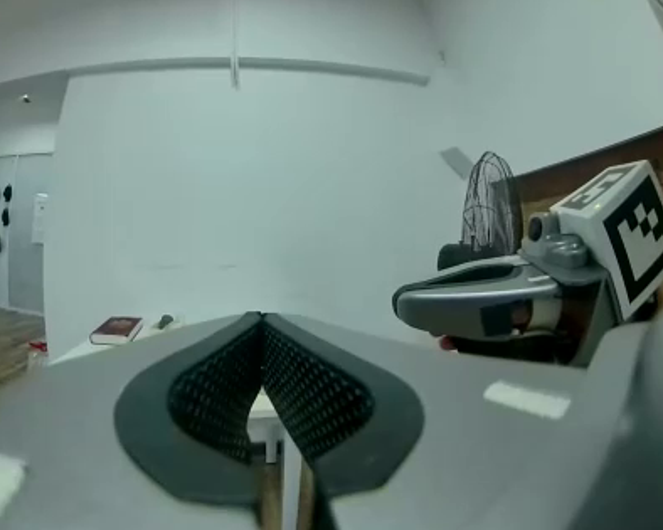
Operator: Give me the range from the camera to the surface at column 434, row 103. In cm, please. Format: JSON
Robot: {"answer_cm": 145.6}
Operator: Please tell me the depth of the surface at column 285, row 24 as seen from the camera. In cm, please. Format: JSON
Robot: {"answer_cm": 102.3}
Operator: Checking: how far is the surface at column 105, row 216 from my camera right now (cm)? Format: JSON
Robot: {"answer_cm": 86.2}
Operator: How far away from the viewer does the surface at column 192, row 295 sit (cm)? Format: JSON
Robot: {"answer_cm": 105.3}
Operator: Can you tell how far the surface at column 298, row 229 is from the camera (cm)? Format: JSON
Robot: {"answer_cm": 119.8}
Operator: What distance separates the surface at column 214, row 244 from the camera (cm)? Format: JSON
Robot: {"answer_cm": 106.6}
